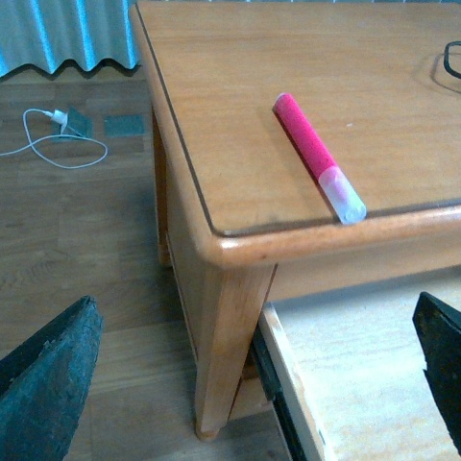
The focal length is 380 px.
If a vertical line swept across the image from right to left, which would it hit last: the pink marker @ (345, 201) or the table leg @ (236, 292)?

The table leg.

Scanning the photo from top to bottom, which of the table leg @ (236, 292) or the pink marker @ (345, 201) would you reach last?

The table leg.

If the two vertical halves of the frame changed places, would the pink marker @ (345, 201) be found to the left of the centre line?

Yes.

